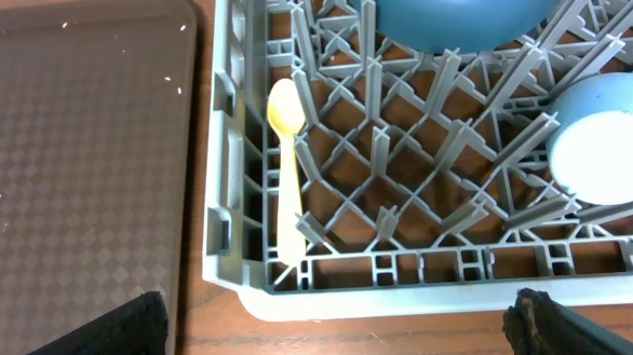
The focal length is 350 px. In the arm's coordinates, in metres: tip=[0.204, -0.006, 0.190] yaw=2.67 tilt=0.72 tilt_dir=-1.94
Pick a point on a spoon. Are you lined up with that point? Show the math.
Spoon: pixel (284, 111)
Spot straight below the gripper: (354, 305)
Offset right in the image ≈ -0.058 m
Offset up in the image ≈ 0.159 m
Image right, in the arm's axes = (cos(yaw), sin(yaw)) = (cos(2.67), sin(2.67)) = (-0.891, 0.454)
Image up, in the arm's axes = (-sin(yaw), cos(yaw)) = (-0.454, -0.891)
Move = offset right × image right + offset up × image up = -0.058 × (-0.891, 0.454) + 0.159 × (-0.454, -0.891) = (-0.021, -0.168) m
Goal = tip + move = (0.204, -0.006) + (-0.021, -0.168) = (0.183, -0.174) m
Length of the move = √((-0.021)² + (-0.168)²) = 0.169 m
Lined up (within 0.02 m)? 0.169 ≥ 0.02, so no
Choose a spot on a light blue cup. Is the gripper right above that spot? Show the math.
Light blue cup: pixel (610, 145)
Spot straight below the gripper: (354, 305)
Offset right in the image ≈ 0.147 m
Offset up in the image ≈ 0.088 m
Image right, in the arm's axes = (cos(yaw), sin(yaw)) = (cos(2.67), sin(2.67)) = (-0.891, 0.454)
Image up, in the arm's axes = (-sin(yaw), cos(yaw)) = (-0.454, -0.891)
Move = offset right × image right + offset up × image up = 0.147 × (-0.891, 0.454) + 0.088 × (-0.454, -0.891) = (-0.171, -0.012) m
Goal = tip + move = (0.204, -0.006) + (-0.171, -0.012) = (0.033, -0.018) m
Length of the move = √((-0.171)² + (-0.012)²) = 0.171 m
Lined up (within 0.02 m)? 0.171 ≥ 0.02, so no
